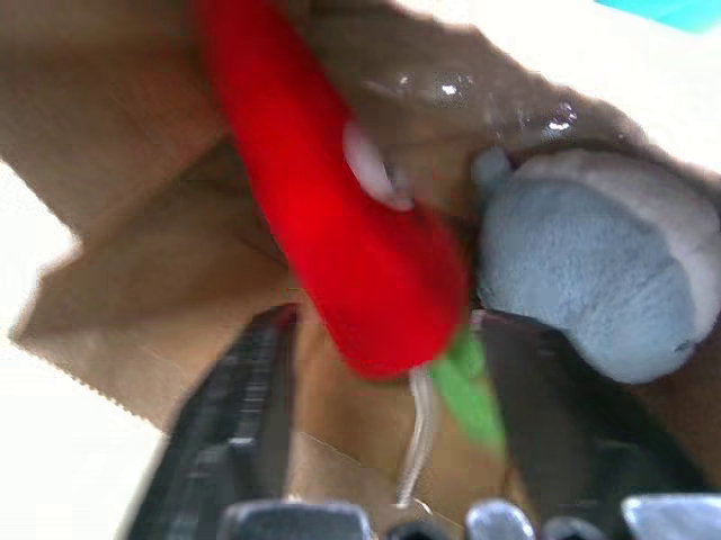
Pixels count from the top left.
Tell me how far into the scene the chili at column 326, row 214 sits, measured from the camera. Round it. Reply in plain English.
The scene depth at the chili at column 326, row 214 is 11 centimetres.
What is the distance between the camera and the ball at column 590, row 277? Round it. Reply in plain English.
The distance from the camera to the ball at column 590, row 277 comes out to 13 centimetres.
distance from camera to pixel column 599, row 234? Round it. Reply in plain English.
Pixel column 599, row 234 has a depth from the camera of 12 centimetres.
